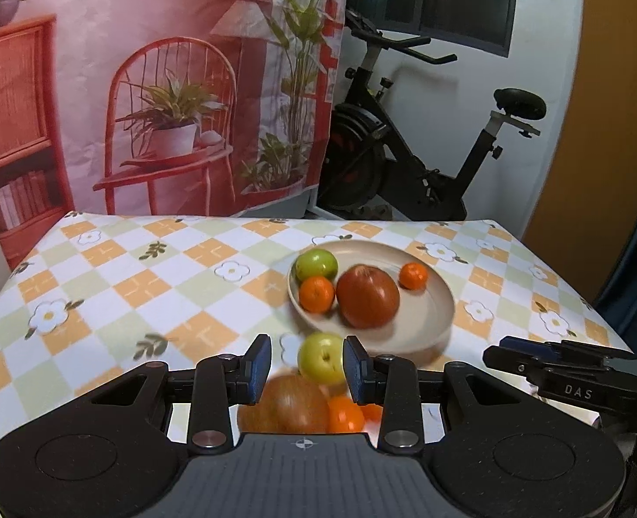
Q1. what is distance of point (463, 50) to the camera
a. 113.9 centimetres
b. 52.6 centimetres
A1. a.

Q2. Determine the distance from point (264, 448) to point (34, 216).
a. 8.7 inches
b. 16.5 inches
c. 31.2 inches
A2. c.

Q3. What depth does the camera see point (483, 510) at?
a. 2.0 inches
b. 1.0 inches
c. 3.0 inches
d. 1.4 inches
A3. d.

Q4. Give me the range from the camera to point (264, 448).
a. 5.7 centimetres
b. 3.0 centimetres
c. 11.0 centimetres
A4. a.

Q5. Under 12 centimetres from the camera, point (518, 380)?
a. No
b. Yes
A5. a.

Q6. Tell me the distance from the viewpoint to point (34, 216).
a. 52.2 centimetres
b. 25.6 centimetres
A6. a.

